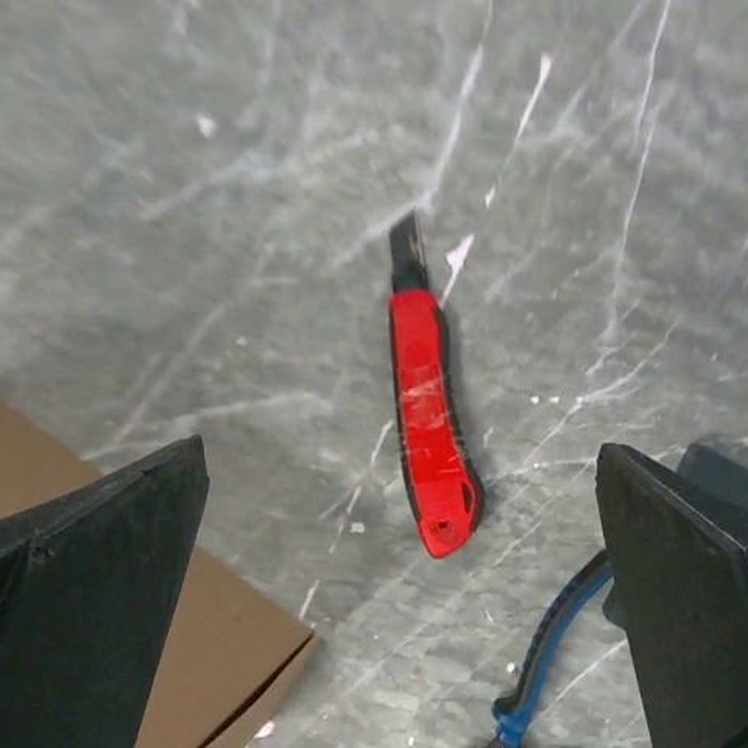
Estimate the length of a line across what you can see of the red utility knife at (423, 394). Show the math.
Actual span ≈ 17.6 cm
Endpoints: (389, 239), (458, 548)
Apparent span = √((458 − 389)² + (548 − 239)²) = 317 px
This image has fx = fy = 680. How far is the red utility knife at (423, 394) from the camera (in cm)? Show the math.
Depth = focal length × actual span ÷ apparent span = 680 × 17.6 ÷ 317 = 37.8 cm
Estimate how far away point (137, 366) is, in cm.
40.7
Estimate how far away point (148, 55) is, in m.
0.422
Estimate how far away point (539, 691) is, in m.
0.345
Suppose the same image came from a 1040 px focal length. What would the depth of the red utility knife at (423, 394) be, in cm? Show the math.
Depth = focal length × actual span ÷ apparent span = 1040 × 17.6 ÷ 317 = 57.7 cm
